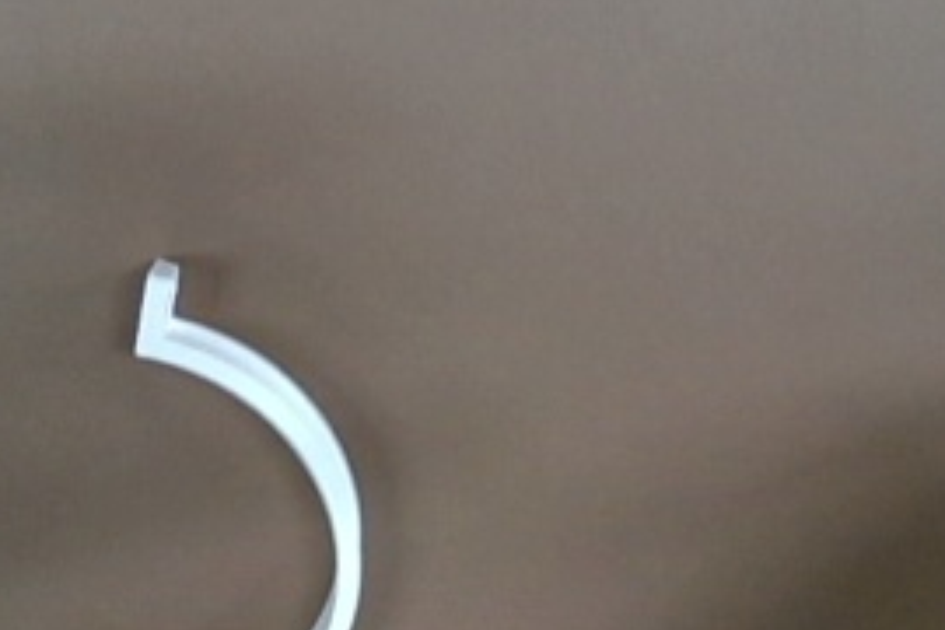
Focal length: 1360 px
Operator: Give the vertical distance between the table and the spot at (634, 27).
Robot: 0 millimetres
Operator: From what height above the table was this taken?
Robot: 420 millimetres
